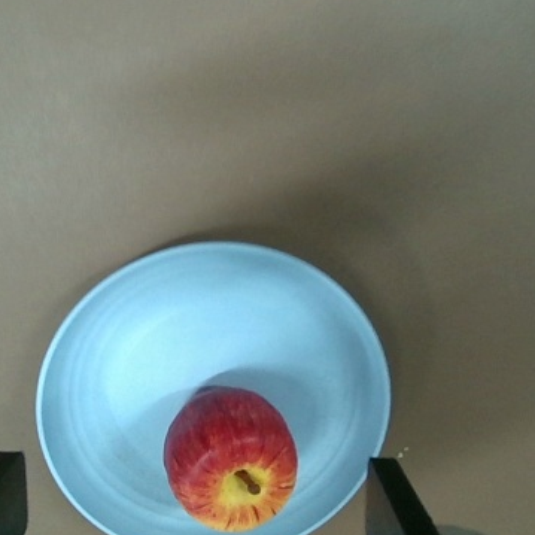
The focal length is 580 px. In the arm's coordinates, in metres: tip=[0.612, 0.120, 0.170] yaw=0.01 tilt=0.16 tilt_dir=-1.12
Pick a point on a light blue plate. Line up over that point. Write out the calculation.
Light blue plate: pixel (191, 318)
Where the gripper would land: (195, 316)
Offset right in the picture ≈ -0.002 m
Offset up in the picture ≈ -0.001 m
Picture right, in the arm's axes = (cos(yaw), sin(yaw)) = (cos(0.01), sin(0.01)) = (1.000, 0.010)
Picture up, in the arm's axes = (-sin(yaw), cos(yaw)) = (-0.010, 1.000)
Move = offset right × picture right + offset up × picture up = -0.002 × (1.000, 0.010) + (-0.001) × (-0.010, 1.000) = (-0.002, -0.001) m
Target = tip + move = (0.612, 0.120) + (-0.002, -0.001) = (0.610, 0.119) m
Length of the move = √((-0.002)² + (-0.001)²) = 0.002 m
Lined up already (within 0.02 m)? 0.002 < 0.02, so yes
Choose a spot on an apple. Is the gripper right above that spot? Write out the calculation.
Apple: pixel (231, 461)
Where the gripper would land: (195, 316)
Offset right in the picture ≈ 0.016 m
Offset up in the picture ≈ -0.059 m
Picture right, in the arm's axes = (cos(yaw), sin(yaw)) = (cos(0.01), sin(0.01)) = (1.000, 0.010)
Picture up, in the arm's axes = (-sin(yaw), cos(yaw)) = (-0.010, 1.000)
Move = offset right × picture right + offset up × picture up = 0.016 × (1.000, 0.010) + (-0.059) × (-0.010, 1.000) = (0.017, -0.059) m
Target = tip + move = (0.612, 0.120) + (0.017, -0.059) = (0.629, 0.061) m
Length of the move = √(0.017² + (-0.059)²) = 0.061 m
Lined up (within 0.02 m)? 0.061 ≥ 0.02, so no
